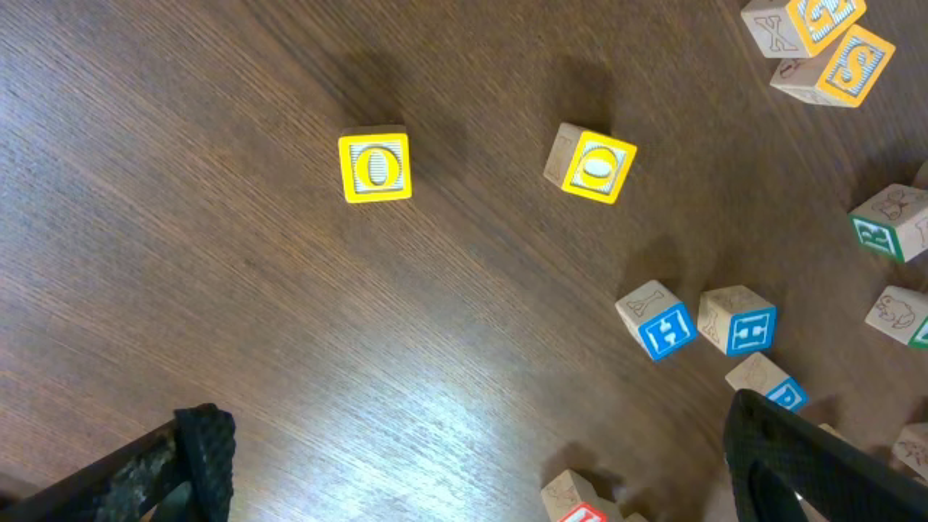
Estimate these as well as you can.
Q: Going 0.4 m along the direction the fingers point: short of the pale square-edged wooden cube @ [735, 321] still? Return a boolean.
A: False
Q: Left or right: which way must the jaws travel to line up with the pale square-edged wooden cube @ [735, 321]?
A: Right
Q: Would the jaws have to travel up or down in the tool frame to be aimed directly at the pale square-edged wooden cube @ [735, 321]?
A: Down
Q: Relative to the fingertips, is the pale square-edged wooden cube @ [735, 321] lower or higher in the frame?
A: Higher
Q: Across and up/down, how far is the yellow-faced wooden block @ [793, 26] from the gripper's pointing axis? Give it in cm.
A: 15.2 cm to the right, 7.5 cm up
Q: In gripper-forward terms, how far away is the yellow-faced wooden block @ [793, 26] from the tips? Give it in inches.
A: About 6.7 in
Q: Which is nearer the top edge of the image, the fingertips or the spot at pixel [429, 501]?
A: The fingertips
